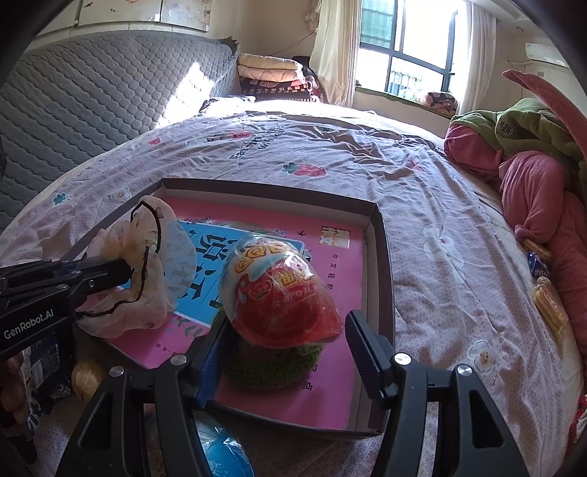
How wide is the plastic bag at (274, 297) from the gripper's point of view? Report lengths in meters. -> Best guess: 0.045 meters.
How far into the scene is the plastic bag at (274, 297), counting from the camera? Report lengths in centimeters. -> 9.2 centimeters or so.
